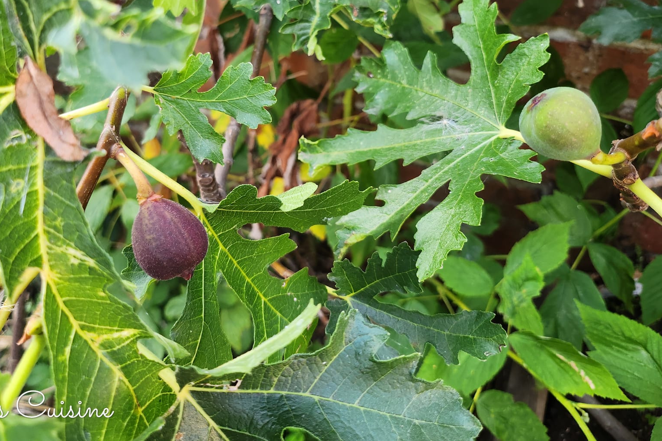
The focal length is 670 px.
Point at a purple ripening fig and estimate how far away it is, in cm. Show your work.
Pixel: (167, 239)
Opposite edges: (147, 198), (187, 278)
Size in pixels = √((187 − 147)² + (278 − 198)²) = 89 px
Real size ≈ 4.4 cm
Depth = focal length × real size / size in pixels = 670 × 4.4 / 89 = 33.1 cm
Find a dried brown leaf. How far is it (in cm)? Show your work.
Pixel: (45, 112)
Opposite edges: (24, 58), (73, 160)
Size in pixels = √((73 − 24)² + (160 − 58)²) = 113 px
Real size ≈ 4.6 cm
Depth = focal length × real size / size in pixels = 670 × 4.6 / 113 = 27.3 cm
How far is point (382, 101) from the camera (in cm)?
44.7
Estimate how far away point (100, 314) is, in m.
0.286
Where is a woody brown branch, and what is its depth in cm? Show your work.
Pixel: (102, 145)
Opposite edges: (81, 207), (125, 87)
Size in pixels = √((125 − 81)² + (207 − 87)²) = 128 px
Real size ≈ 6.4 cm
Depth = focal length × real size / size in pixels = 670 × 6.4 / 128 = 33.5 cm
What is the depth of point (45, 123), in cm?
27.2
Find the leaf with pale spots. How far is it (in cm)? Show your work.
Pixel: (254, 269)
Opposite edges: (191, 360), (347, 181)
Size in pixels = √((347 − 191)² + (360 − 181)²) = 237 px
Real size ≈ 13.8 cm
Depth = focal length × real size / size in pixels = 670 × 13.8 / 237 = 39.0 cm
